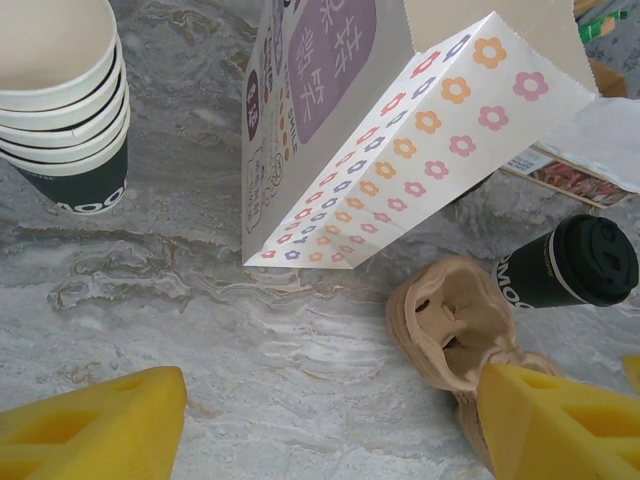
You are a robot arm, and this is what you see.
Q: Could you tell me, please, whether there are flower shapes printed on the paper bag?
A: Yes, there are.
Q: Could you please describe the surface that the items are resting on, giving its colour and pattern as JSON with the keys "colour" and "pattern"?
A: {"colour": "grey", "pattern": "marbled"}
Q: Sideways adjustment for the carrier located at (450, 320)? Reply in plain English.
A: Should be 119 mm right.
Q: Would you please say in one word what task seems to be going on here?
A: Tidying
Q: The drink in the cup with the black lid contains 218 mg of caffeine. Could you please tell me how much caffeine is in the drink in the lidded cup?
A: 218 mg of caffeine
